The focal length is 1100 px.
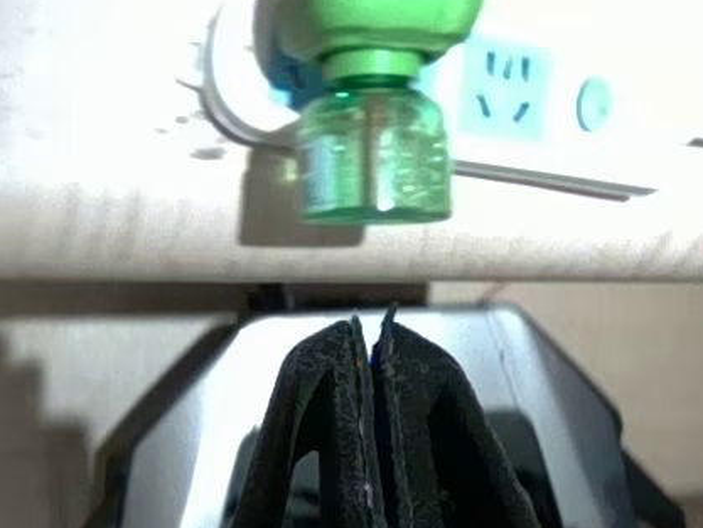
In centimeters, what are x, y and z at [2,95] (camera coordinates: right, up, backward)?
(-11.7, 5.6, -36.5)

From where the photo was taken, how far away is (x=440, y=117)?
12.73 inches

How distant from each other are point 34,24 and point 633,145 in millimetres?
213

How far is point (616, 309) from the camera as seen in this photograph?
122.0cm

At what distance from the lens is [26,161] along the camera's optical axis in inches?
14.44

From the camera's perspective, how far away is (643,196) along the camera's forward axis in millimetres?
430

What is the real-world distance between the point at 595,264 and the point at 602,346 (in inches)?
31.84

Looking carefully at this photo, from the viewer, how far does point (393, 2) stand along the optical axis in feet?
0.975

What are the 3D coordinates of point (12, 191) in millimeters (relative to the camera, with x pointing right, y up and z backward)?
(-114, 24, -365)

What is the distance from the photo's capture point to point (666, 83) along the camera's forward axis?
42.9 centimetres

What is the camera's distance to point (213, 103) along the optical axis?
0.385 meters

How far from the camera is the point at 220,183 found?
0.385 meters

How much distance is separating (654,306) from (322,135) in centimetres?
98.9

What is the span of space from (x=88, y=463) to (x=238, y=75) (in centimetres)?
76.9

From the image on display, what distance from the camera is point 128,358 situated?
1.072 metres

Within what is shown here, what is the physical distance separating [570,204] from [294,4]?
0.519 feet

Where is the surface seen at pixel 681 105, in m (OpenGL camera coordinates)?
(0.122, 0.057, -0.428)
